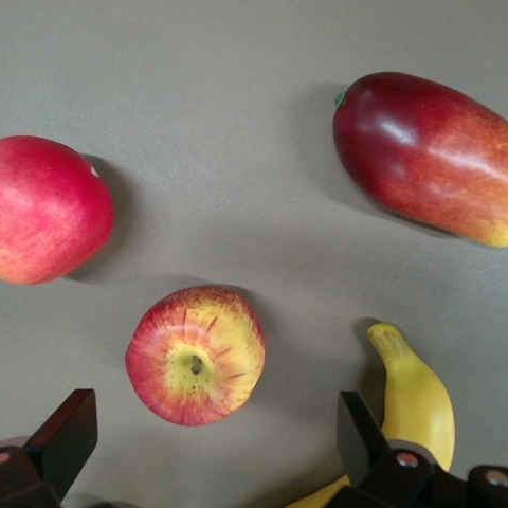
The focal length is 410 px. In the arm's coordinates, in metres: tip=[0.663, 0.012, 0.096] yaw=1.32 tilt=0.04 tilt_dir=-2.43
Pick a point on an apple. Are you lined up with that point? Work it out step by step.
Apple: at (196, 355)
Spot straight below the gripper: (223, 381)
Error right in the picture ≈ -0.014 m
Error up in the picture ≈ 0.011 m
Picture right, in the arm's axes = (cos(yaw), sin(yaw)) = (cos(1.32), sin(1.32)) = (0.248, 0.969)
Picture up, in the arm's axes = (-sin(yaw), cos(yaw)) = (-0.969, 0.248)
Move = error right · picture right + error up · picture up = -0.014 · (0.248, 0.969) + 0.011 · (-0.969, 0.248) = (-0.014, -0.011) m
New position = tip + move = (0.663, 0.012) + (-0.014, -0.011) = (0.649, 0.001) m
Length of the move = √((-0.014)² + (-0.011)²) = 0.018 m
Lined up (within 0.02 m)? 0.018 < 0.02, so yes
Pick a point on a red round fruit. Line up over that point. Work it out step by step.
Red round fruit: at (30, 209)
Spot straight below the gripper: (223, 381)
Error right in the picture ≈ -0.088 m
Error up in the picture ≈ 0.085 m
Picture right, in the arm's axes = (cos(yaw), sin(yaw)) = (cos(1.32), sin(1.32)) = (0.248, 0.969)
Picture up, in the arm's axes = (-sin(yaw), cos(yaw)) = (-0.969, 0.248)
Move = error right · picture right + error up · picture up = -0.088 · (0.248, 0.969) + 0.085 · (-0.969, 0.248) = (-0.104, -0.064) m
New position = tip + move = (0.663, 0.012) + (-0.104, -0.064) = (0.559, -0.052) m
Length of the move = √((-0.104)² + (-0.064)²) = 0.122 m
Already lined up (within 0.02 m)? 0.122 ≥ 0.02, so no
